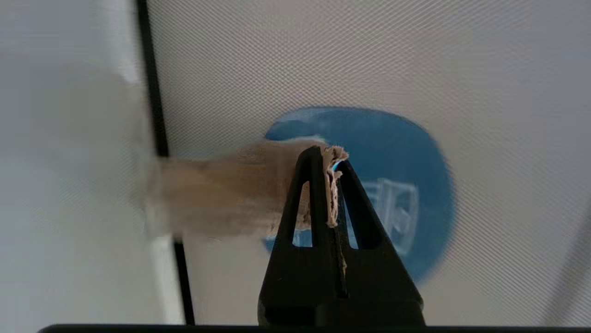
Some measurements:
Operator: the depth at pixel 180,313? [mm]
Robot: 166 mm
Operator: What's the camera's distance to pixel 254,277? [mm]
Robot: 170 mm
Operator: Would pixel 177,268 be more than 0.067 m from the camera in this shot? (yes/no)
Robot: yes
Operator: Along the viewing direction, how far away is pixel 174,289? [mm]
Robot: 159 mm
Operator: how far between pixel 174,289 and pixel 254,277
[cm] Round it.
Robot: 4 cm
